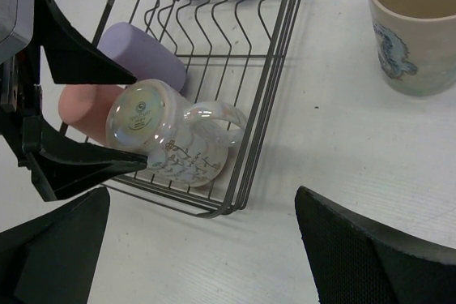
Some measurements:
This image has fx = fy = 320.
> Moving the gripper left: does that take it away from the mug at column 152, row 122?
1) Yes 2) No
2
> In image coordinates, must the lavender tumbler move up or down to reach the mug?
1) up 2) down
2
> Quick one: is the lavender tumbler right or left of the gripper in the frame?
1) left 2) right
1
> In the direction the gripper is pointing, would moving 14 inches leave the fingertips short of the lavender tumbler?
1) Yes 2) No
2
